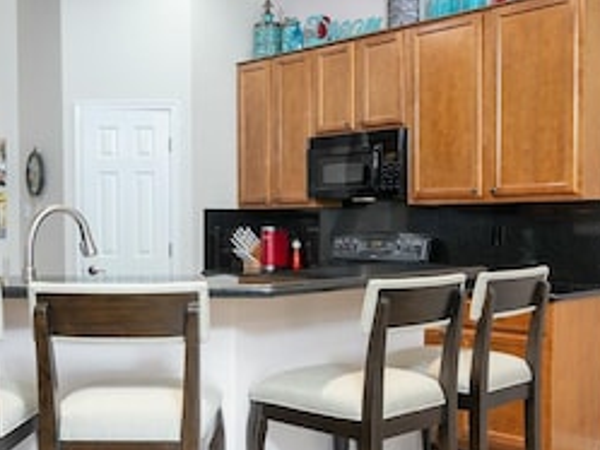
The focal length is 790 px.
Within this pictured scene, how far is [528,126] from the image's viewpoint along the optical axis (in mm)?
3993

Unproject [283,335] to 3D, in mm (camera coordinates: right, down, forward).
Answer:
(-56, 350, 2490)

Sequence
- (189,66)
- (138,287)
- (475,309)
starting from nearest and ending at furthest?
(138,287)
(475,309)
(189,66)

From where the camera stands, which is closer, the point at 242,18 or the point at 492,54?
the point at 492,54

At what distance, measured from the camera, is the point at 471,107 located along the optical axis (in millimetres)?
4225

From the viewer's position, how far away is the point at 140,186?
533cm

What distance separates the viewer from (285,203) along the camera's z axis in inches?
208

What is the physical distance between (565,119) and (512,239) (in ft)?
2.67

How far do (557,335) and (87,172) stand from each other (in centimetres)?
318

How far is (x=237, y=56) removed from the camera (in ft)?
18.5

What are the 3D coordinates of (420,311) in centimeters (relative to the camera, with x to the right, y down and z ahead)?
(32, 23, 215)

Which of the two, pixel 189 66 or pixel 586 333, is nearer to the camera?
pixel 586 333

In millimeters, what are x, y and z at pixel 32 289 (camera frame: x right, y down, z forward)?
(-628, 153, 1827)

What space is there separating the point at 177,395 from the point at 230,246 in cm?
361

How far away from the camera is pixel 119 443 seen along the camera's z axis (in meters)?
1.88

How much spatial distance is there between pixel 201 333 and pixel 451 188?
2.75 meters

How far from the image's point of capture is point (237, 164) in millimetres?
5639

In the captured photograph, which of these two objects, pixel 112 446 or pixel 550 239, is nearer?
pixel 112 446

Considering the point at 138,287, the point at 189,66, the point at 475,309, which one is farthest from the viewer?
the point at 189,66

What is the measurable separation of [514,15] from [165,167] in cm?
246

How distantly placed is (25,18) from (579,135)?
12.8 ft

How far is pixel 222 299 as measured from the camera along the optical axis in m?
2.24

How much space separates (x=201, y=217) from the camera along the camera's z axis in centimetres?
540
